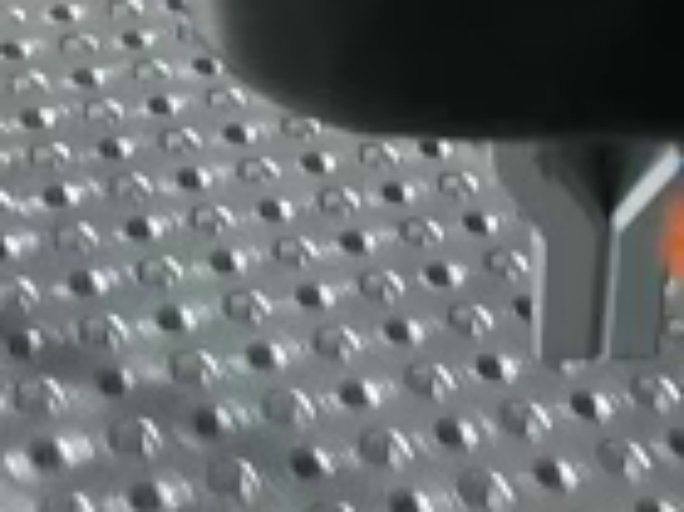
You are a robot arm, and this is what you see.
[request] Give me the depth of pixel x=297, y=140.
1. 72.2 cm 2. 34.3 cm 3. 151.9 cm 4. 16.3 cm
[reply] 2.
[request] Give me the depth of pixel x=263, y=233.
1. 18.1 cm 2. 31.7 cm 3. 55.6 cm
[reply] 2.
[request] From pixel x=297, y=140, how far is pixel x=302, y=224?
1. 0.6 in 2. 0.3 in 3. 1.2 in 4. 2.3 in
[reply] 3.
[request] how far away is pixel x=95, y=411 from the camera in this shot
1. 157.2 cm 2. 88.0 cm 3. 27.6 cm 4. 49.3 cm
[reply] 3.
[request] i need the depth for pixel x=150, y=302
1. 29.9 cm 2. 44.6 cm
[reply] 1.
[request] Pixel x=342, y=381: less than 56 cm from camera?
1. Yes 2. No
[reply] 1.
